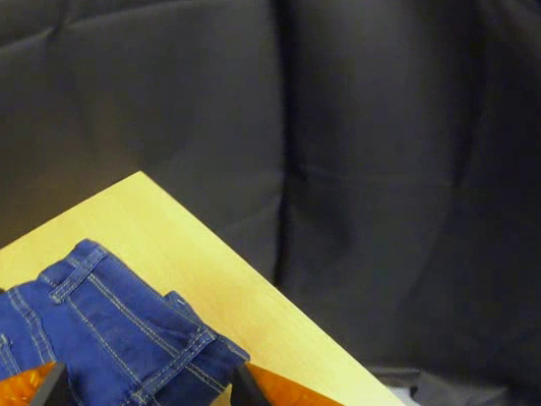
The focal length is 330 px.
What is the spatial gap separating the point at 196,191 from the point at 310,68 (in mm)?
256

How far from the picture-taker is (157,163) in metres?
0.33

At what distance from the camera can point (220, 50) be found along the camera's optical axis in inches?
12.09

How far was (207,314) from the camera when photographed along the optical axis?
0.750 ft

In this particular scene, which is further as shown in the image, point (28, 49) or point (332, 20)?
point (332, 20)

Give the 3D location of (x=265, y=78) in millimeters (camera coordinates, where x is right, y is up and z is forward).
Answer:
(6, 171, 380)

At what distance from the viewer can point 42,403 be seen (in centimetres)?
7.3

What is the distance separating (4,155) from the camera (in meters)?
0.19

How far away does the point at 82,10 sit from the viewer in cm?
17.9

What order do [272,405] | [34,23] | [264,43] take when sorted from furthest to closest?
1. [264,43]
2. [34,23]
3. [272,405]

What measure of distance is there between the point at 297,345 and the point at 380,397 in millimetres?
80

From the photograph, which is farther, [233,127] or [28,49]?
[233,127]

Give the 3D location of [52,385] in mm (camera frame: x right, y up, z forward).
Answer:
(-81, -84, 89)

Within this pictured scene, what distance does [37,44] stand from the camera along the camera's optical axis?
0.16 metres

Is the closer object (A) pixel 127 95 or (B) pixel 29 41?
(B) pixel 29 41

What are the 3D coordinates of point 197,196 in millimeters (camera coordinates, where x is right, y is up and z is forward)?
(-91, 9, 406)

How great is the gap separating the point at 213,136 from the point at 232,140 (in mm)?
34

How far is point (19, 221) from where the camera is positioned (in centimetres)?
23.1

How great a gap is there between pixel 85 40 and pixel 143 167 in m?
0.16

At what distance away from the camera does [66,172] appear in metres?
0.25

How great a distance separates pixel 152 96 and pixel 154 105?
11 mm

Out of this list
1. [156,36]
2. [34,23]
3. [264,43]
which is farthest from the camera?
[264,43]

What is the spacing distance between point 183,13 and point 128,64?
0.261 feet
